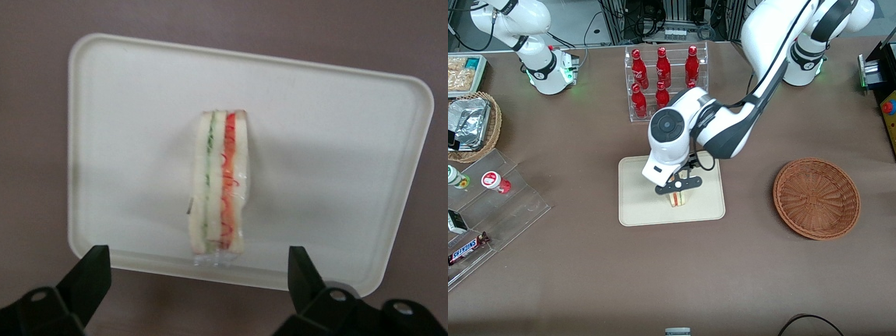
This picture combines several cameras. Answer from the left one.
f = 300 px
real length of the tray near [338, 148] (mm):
387
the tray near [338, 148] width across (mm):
271
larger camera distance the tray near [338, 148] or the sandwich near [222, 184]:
tray
